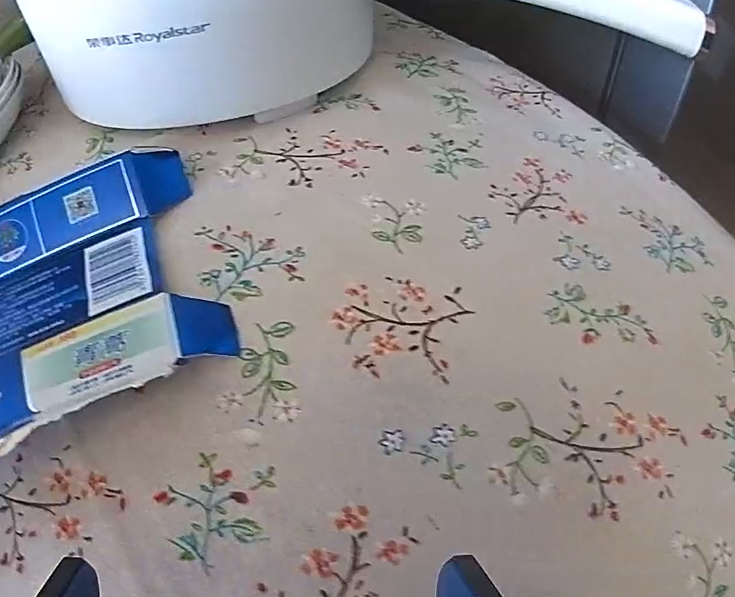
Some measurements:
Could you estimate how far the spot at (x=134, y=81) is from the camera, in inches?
about 9.7 in
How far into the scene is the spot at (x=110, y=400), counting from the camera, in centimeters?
about 18.3 cm
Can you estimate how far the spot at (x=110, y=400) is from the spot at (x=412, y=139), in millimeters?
about 206 mm
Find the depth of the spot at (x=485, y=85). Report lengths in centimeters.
about 33.4 cm
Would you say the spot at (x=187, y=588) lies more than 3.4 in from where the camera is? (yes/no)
yes
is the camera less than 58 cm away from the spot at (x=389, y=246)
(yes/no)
yes
